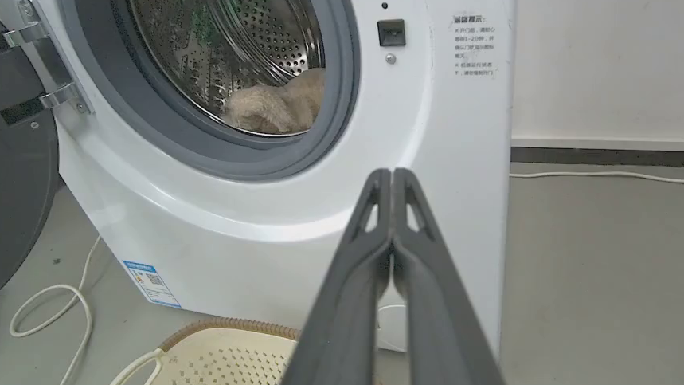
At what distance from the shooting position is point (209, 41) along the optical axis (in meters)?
0.614

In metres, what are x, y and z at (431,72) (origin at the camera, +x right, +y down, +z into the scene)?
(0.071, -0.096, 0.299)

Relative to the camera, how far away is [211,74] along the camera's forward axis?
0.613 m

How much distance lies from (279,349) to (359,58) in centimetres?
37.1

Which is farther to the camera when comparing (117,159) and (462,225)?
(117,159)

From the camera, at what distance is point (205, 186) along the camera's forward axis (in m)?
0.520

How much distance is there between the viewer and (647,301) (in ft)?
1.868

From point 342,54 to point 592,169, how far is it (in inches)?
29.14

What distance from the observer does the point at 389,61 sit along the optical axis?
1.059 ft

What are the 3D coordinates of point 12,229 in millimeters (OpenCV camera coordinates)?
(-381, 42, 483)

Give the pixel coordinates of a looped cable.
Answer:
(46, 320)

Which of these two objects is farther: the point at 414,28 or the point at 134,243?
the point at 134,243

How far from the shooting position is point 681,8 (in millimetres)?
593

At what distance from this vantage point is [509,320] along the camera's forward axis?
0.605 m

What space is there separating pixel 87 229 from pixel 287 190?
81.2 cm

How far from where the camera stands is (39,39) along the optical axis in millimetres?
446

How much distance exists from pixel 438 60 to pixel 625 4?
0.601 m

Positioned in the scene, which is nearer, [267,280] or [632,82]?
[267,280]
